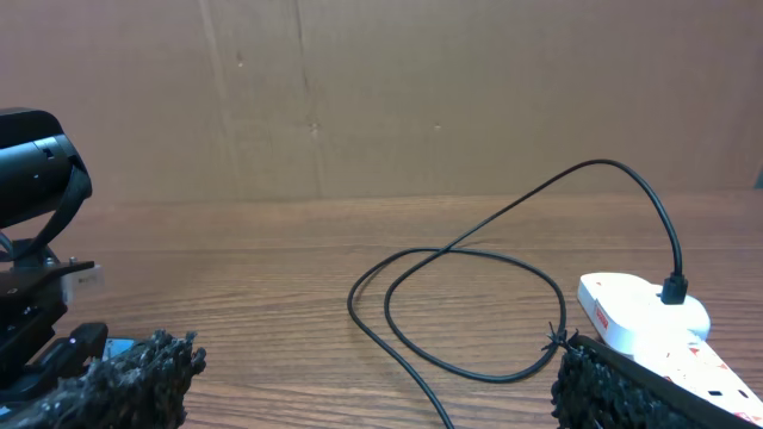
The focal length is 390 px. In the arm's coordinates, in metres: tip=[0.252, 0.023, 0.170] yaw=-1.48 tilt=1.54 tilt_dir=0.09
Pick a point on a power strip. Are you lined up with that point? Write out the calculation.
Power strip: pixel (633, 303)
Going straight down, the gripper lands: below the image
Offset right in the image ≈ 0.199 m
Offset up in the image ≈ 0.182 m
Image right, in the arm's axes = (cos(yaw), sin(yaw)) = (cos(-1.48), sin(-1.48)) = (0.091, -0.996)
Image up, in the arm's axes = (-sin(yaw), cos(yaw)) = (0.996, 0.091)
Move = offset right × image right + offset up × image up = 0.199 × (0.091, -0.996) + 0.182 × (0.996, 0.091) = (0.199, -0.182) m
Target = tip + move = (0.252, 0.023) + (0.199, -0.182) = (0.451, -0.159) m
Distance to move = √(0.199² + (-0.182)²) = 0.270 m
Lined up (within 0.02 m)? 0.270 ≥ 0.02, so no
